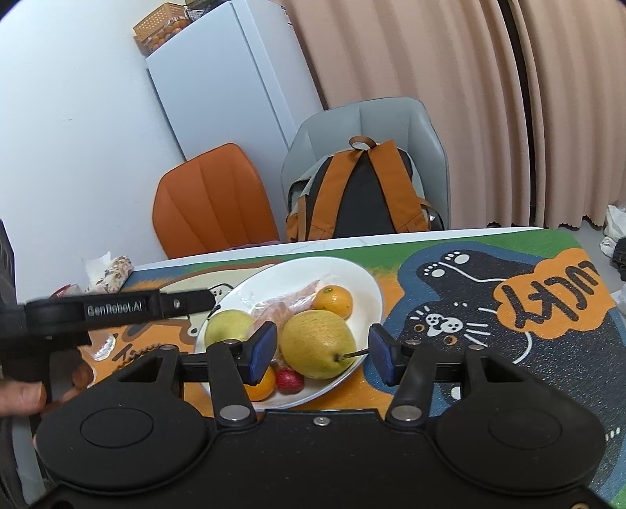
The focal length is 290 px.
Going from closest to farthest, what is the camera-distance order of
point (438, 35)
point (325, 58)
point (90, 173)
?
1. point (90, 173)
2. point (438, 35)
3. point (325, 58)

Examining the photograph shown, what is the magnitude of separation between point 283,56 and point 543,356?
120.5cm

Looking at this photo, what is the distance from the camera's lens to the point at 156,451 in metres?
0.039

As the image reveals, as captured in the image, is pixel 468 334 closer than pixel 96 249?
Yes

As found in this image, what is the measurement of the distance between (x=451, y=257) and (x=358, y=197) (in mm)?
346

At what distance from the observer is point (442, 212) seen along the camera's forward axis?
0.629m

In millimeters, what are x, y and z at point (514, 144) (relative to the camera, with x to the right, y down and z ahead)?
(928, -547, 1103)

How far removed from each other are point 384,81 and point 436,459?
144.3cm

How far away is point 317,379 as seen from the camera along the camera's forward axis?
0.240 metres

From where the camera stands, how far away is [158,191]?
1.018 metres

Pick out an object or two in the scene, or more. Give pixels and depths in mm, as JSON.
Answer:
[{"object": "backpack", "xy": [360, 196], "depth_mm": 648}, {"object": "orange chair", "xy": [211, 204], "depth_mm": 1071}, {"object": "greenish pear", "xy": [229, 327], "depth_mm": 260}, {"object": "white fridge", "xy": [223, 86], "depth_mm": 908}, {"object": "white plate", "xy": [368, 290], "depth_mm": 289}, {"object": "big yellow pear", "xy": [317, 341], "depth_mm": 212}]

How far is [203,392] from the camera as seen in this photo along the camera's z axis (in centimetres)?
27.9

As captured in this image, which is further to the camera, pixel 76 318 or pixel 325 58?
pixel 325 58

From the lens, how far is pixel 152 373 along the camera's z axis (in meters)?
0.077

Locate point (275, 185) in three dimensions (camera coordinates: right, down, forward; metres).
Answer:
(-0.181, -0.281, 1.103)

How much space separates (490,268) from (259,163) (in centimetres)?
96.1

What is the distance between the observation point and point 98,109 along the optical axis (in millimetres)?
740

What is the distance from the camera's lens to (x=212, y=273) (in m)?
0.501
